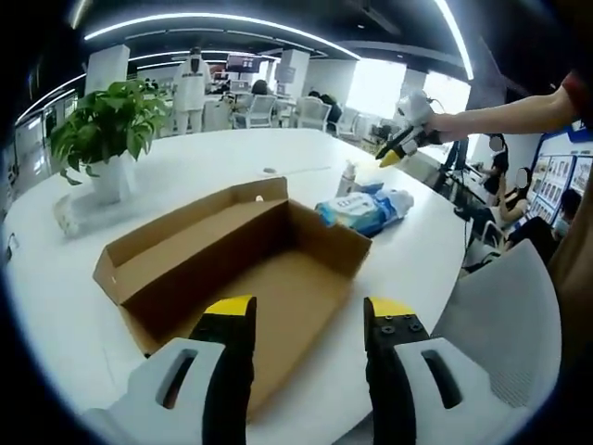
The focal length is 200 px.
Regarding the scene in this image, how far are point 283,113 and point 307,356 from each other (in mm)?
4470

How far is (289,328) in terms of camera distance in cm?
22.7

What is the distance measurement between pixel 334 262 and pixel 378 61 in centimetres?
620.9

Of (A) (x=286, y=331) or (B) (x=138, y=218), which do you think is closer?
(A) (x=286, y=331)

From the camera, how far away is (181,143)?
710mm

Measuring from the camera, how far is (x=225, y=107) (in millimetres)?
2641

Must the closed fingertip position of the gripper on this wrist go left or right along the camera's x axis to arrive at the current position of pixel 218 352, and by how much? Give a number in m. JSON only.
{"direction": "left", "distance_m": 0.031}

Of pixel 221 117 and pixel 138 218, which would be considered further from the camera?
pixel 221 117

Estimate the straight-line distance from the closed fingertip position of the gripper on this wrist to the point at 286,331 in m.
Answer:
0.143

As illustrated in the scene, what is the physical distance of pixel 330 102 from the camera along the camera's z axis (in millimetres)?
3176

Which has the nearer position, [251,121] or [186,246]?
[186,246]

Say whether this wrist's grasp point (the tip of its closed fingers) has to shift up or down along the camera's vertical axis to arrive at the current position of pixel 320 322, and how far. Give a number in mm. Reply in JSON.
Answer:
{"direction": "down", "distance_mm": 97}

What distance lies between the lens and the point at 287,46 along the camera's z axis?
4.778 meters

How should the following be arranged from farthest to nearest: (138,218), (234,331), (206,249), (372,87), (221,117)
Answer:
1. (372,87)
2. (221,117)
3. (138,218)
4. (206,249)
5. (234,331)

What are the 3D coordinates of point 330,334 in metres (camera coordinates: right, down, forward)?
(0.035, 0.162, 0.232)

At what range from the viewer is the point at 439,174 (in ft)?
3.124

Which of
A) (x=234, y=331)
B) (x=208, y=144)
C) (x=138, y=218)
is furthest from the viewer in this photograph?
(x=208, y=144)

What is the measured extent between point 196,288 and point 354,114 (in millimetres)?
4614

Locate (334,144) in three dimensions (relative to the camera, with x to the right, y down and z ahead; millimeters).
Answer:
(172, -407, 1065)

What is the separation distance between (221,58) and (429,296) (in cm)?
659.9

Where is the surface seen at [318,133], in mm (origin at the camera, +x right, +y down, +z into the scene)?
(89, -541, 1228)

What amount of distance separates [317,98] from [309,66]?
4.221 m

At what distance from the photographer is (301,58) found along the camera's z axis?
5.212m

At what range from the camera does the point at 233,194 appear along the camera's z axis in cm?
39.2

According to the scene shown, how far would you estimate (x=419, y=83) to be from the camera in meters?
3.651

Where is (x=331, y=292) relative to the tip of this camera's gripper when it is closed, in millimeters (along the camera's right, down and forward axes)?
(44, 69, 164)

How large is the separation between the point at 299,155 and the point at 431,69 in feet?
18.040
